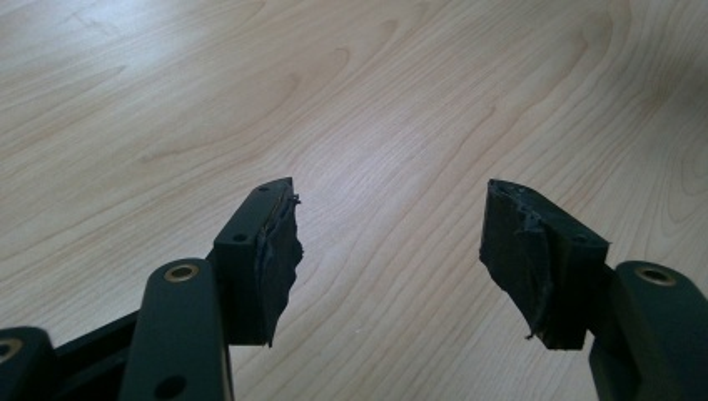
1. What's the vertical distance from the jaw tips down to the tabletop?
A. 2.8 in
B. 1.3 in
A
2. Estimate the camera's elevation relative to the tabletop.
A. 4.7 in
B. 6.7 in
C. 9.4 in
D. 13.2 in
B
